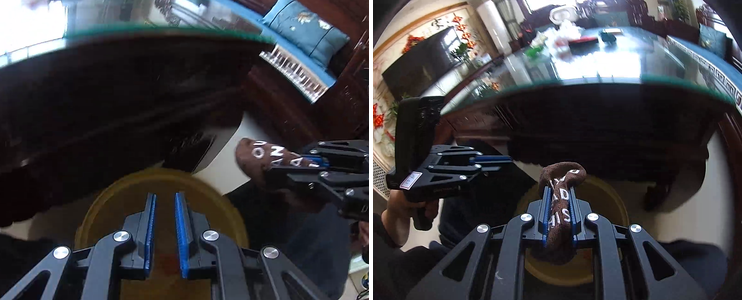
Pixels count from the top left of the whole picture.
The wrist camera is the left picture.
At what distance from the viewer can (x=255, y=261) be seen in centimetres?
6.7

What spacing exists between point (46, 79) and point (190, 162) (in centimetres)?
45.5

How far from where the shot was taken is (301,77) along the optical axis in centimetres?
59.9

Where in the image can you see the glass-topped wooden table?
(101, 33)

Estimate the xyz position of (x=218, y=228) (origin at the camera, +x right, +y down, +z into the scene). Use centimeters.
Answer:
(7.2, 16.1, 37.6)

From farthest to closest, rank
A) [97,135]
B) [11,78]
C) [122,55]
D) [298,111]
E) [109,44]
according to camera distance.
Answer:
1. [298,111]
2. [97,135]
3. [122,55]
4. [109,44]
5. [11,78]

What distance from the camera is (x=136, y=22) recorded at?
0.149 m

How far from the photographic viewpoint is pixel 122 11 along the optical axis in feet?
0.553

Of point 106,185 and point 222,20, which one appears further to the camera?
point 106,185

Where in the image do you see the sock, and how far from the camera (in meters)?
[266,157], 0.147 meters

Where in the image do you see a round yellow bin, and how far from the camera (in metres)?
[107, 215], 0.307 metres

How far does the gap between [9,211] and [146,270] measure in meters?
0.270

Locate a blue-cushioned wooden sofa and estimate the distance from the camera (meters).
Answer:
(305,30), 0.763 meters

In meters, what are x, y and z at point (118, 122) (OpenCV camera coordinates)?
(-0.086, -0.036, 0.245)

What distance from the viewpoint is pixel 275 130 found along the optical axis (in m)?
0.771

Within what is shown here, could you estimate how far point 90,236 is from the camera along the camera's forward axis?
0.255 m

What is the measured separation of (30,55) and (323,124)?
79.9 centimetres

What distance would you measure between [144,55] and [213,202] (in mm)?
288

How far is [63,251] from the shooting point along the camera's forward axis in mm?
57

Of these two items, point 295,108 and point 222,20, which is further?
point 295,108

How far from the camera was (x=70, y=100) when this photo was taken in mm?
171
